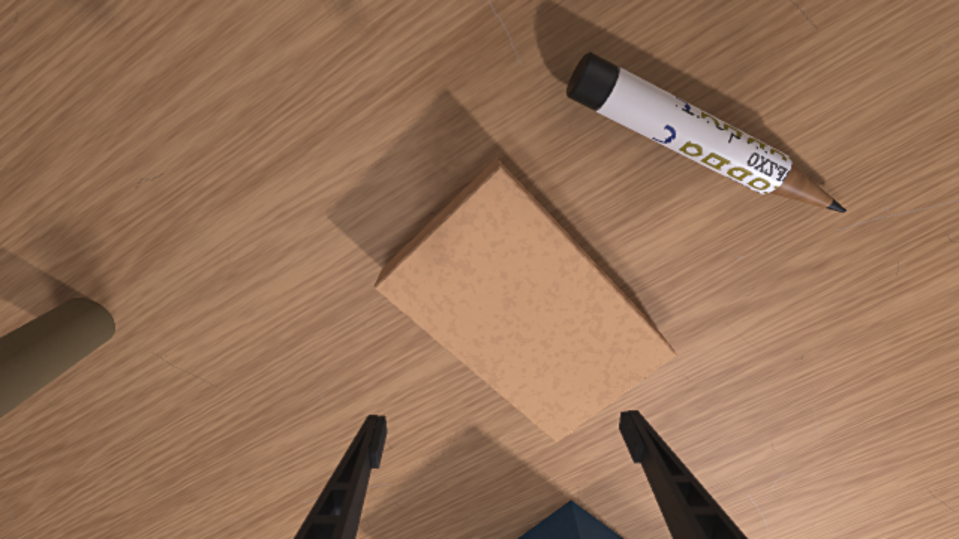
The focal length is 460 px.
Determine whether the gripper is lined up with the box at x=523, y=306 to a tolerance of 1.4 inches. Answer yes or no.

yes

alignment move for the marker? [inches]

right 3.0 inches and up 3.1 inches

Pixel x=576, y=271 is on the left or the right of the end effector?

right

